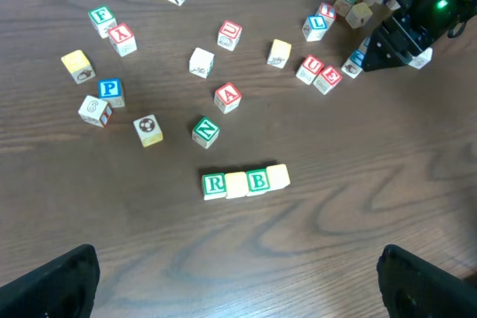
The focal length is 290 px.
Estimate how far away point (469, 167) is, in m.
0.506
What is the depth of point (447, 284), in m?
0.067
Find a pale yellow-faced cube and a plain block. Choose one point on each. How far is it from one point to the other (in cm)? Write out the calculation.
Pale yellow-faced cube: pixel (236, 178), depth: about 39.8 cm
Plain block: pixel (147, 128), depth: about 40.0 cm
Gap in the image plane: about 14.1 cm
Depth gap = 40.0 - 39.8 = 0.2 cm
Distance = sqrt(gap in the image plane^2 + depth gap^2) = sqrt(14.1^2 + 0.2^2) = 14.1 cm
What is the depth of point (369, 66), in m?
0.456
